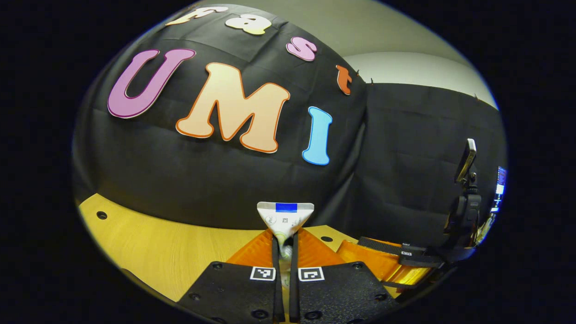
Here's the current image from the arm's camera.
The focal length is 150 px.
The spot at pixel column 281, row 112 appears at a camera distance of 53 centimetres.
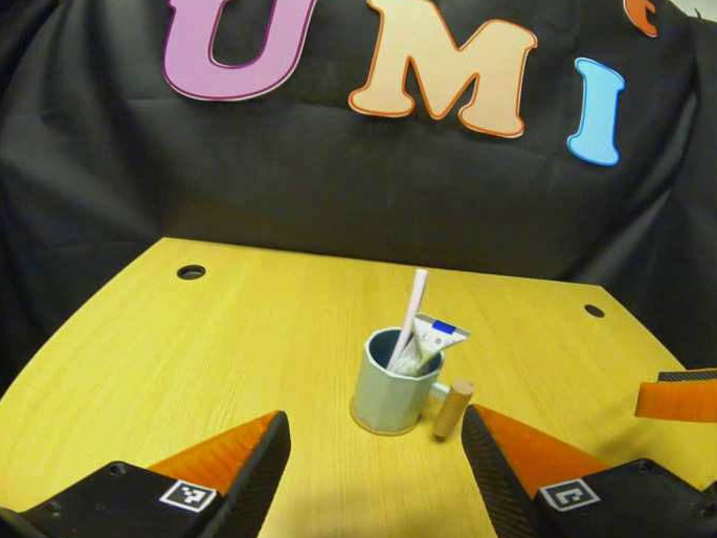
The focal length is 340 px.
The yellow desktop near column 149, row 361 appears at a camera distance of 35 centimetres.
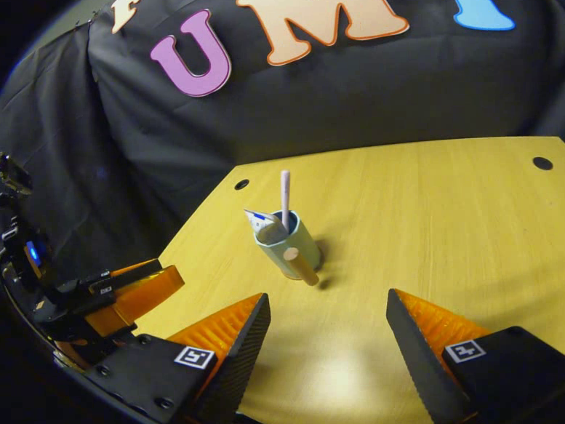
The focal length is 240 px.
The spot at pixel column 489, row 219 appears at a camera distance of 26 centimetres.
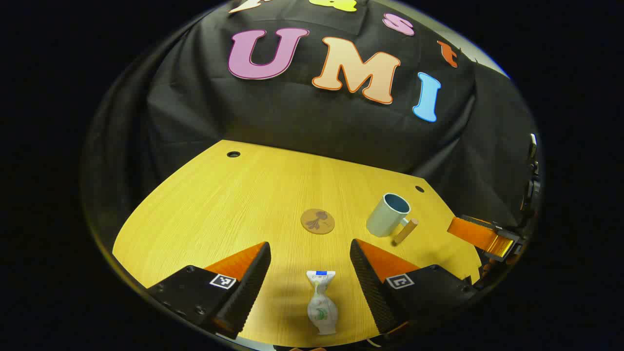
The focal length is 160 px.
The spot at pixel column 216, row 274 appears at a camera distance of 6 centimetres.
